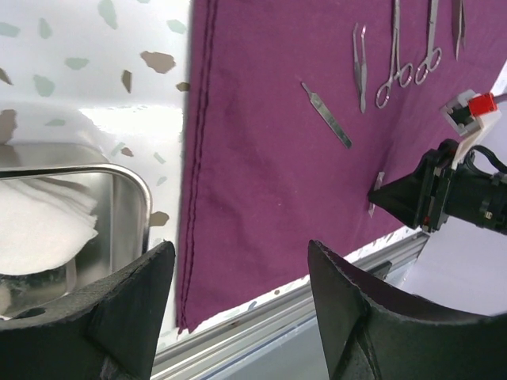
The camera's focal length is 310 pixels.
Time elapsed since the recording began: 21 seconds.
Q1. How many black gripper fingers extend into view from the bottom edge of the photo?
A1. There are two black gripper fingers at the bottom edge.

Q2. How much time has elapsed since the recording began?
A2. 21 seconds

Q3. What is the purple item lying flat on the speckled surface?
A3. A piece of cloth

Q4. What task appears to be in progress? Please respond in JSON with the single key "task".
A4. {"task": "handling or arranging surgical-style metal instruments"}

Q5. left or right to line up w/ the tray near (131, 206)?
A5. left

